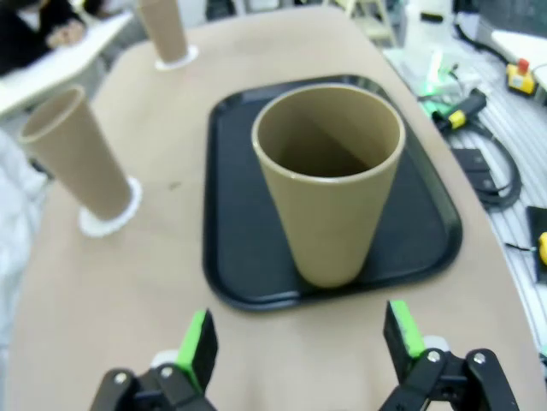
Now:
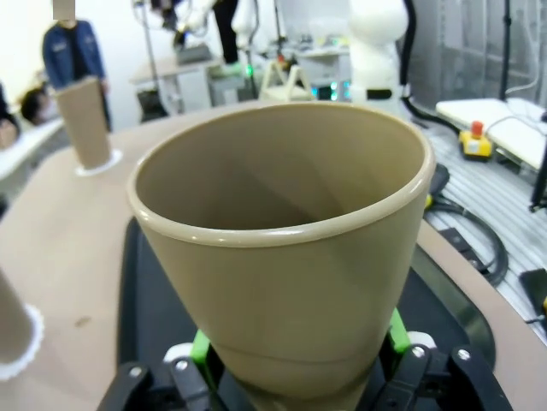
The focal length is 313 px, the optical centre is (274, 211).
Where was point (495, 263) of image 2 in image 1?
[508, 189]
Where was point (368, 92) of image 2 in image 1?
[422, 14]
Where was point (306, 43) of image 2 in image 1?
out of view
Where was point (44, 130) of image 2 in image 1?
[112, 25]
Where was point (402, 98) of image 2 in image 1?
[453, 24]
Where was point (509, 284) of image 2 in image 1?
[515, 211]
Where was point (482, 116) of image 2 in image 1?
[531, 54]
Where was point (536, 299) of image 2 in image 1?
[533, 231]
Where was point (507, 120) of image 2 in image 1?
out of view
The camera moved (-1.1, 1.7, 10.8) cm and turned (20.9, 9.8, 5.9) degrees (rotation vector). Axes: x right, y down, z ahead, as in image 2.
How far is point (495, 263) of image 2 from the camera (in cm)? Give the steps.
Same point in image 1: (508, 189)
Lens distortion: too large to triangulate
Depth by eye ≈ 42.3 cm
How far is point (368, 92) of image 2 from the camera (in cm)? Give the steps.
Same point in image 1: (422, 14)
Lens distortion: too large to triangulate
Depth by eye ≈ 60.4 cm
